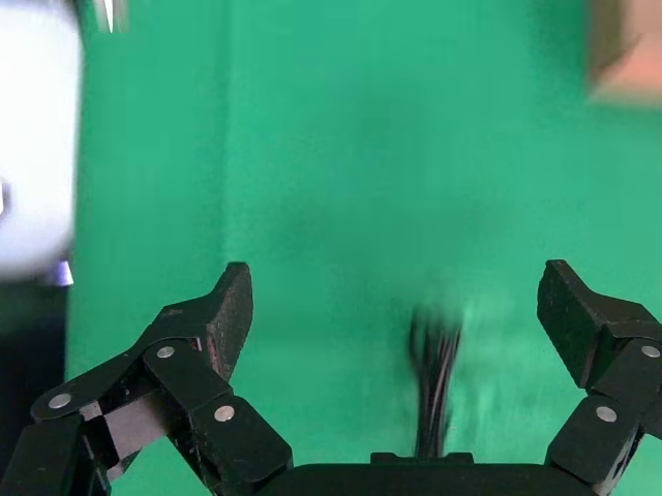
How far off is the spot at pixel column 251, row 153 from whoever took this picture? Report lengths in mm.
~305 mm

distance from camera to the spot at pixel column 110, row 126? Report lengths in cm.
~30.3 cm

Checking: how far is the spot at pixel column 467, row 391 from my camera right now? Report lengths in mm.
~295 mm

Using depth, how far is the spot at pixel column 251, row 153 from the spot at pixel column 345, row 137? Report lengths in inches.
~2.5 in

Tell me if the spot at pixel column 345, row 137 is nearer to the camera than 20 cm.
no

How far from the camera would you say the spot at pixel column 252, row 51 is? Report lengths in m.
~0.312 m

